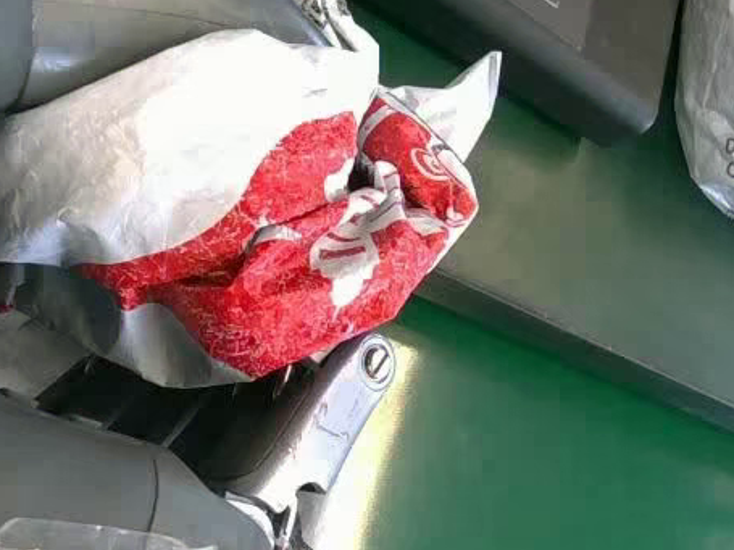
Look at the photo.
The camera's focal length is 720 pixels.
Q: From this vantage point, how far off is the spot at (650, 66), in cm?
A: Close to 31.9 centimeters.
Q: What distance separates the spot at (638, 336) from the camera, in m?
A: Around 0.330 meters.
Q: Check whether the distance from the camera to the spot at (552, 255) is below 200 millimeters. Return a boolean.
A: False
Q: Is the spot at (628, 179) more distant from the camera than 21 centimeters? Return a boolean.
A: True
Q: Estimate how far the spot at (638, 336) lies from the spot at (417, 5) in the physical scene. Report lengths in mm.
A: Approximately 178 millimeters.
